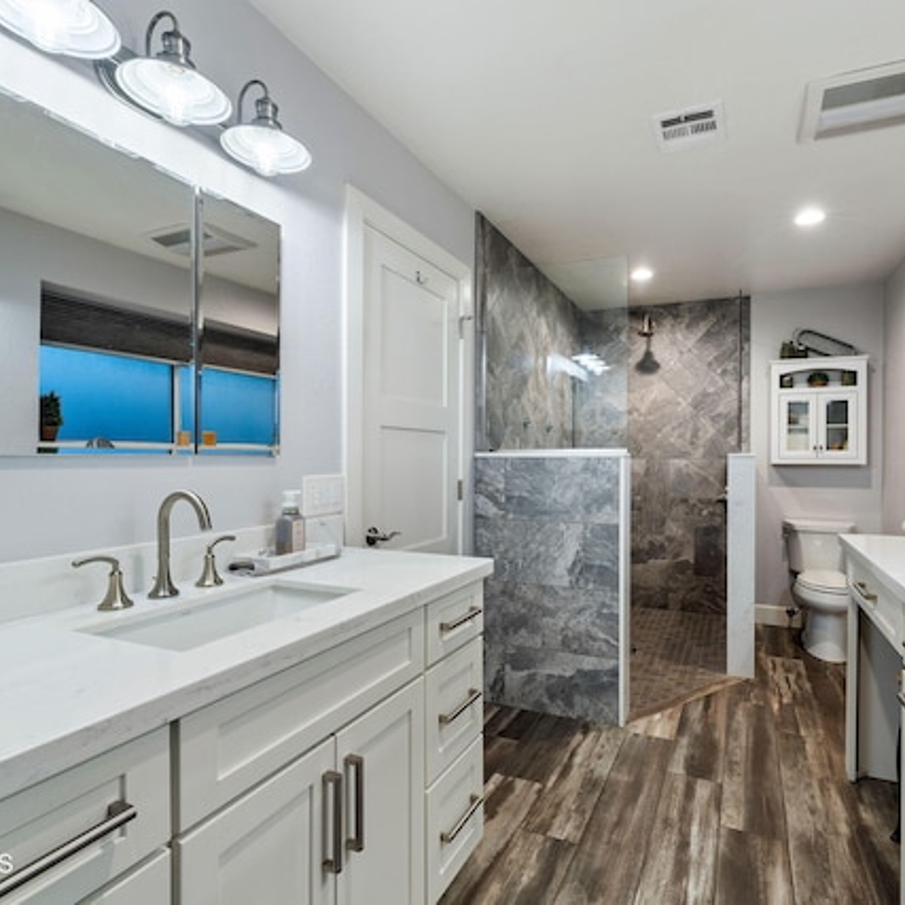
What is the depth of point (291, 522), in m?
1.566
